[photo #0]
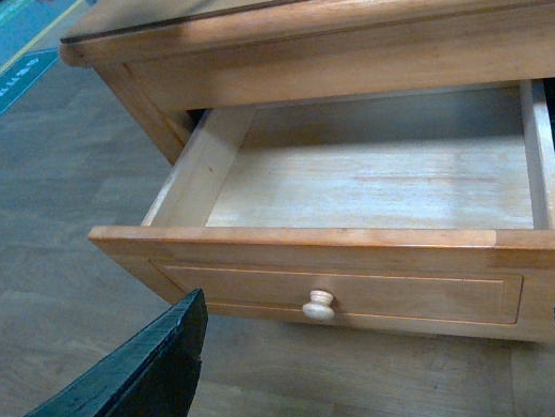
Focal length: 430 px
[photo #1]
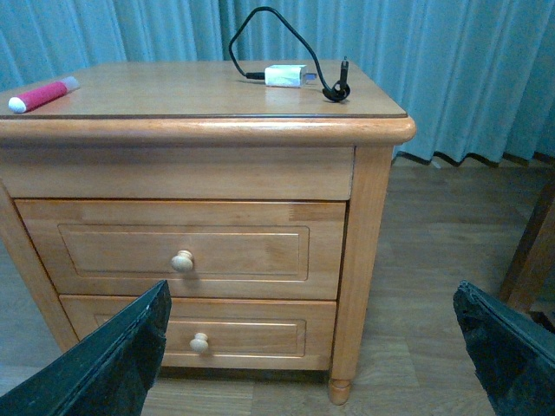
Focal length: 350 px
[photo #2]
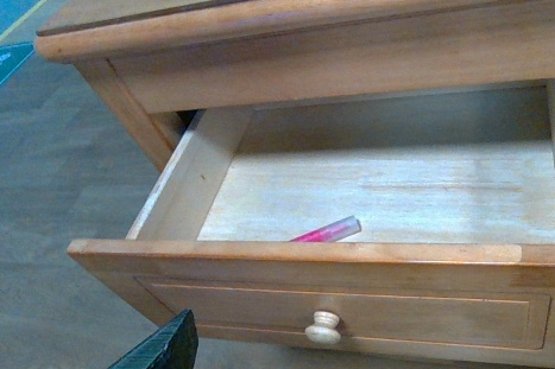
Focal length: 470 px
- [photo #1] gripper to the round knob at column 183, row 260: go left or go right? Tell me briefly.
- Left, that's it.
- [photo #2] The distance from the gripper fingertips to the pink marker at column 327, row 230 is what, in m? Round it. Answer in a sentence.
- Distance is 0.33 m.
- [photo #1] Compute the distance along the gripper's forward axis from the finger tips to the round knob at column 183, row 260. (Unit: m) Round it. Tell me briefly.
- 0.25 m in the pointing direction.
